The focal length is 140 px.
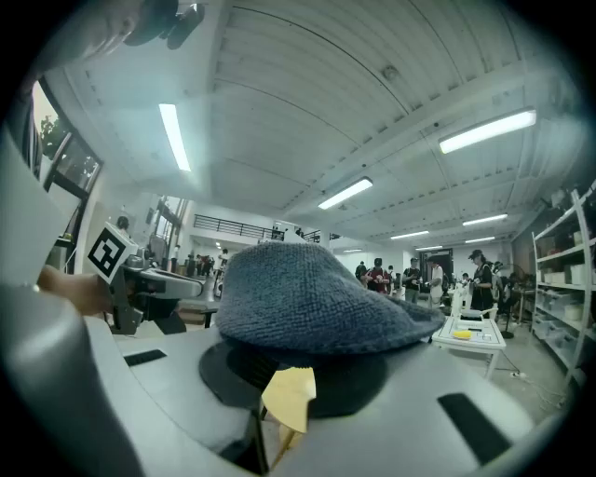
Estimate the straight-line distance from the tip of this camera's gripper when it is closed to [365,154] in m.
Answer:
2.092

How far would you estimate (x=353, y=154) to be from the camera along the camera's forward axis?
174.6cm

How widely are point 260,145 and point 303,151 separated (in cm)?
63.2

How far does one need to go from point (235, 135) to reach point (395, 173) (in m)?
2.572

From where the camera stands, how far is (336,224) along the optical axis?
495.9 centimetres

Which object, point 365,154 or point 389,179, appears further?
point 389,179

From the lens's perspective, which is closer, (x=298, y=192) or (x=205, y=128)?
(x=205, y=128)

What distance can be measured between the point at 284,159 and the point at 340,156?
0.874 meters

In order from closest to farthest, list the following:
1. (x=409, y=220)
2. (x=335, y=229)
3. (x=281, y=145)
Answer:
(x=281, y=145), (x=409, y=220), (x=335, y=229)

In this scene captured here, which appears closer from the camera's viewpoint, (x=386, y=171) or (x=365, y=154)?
(x=365, y=154)

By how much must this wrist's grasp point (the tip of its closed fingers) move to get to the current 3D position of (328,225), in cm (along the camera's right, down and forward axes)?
(104.9, -64.5, 476.7)

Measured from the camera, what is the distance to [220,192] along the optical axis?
314.8 cm

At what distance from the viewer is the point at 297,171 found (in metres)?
2.363

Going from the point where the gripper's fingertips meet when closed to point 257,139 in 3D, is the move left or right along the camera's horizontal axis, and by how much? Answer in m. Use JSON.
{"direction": "left", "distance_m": 0.562}

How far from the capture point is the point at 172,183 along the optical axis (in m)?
2.516

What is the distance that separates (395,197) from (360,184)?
1454mm

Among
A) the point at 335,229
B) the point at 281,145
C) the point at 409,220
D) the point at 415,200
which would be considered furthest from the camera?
the point at 335,229

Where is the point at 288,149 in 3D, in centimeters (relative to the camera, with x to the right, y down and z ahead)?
(-15.2, -136.4, 184.1)

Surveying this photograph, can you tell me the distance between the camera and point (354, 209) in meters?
3.588

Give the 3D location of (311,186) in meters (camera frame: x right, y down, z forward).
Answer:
(0.262, -1.141, 2.752)

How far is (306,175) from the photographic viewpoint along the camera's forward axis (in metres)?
2.443

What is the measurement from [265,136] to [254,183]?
1270 millimetres

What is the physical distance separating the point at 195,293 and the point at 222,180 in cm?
317.7

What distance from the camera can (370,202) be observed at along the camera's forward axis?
3.137 metres

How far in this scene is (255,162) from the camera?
2153mm

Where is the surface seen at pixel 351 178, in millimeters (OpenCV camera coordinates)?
(959, -1168, 2342)
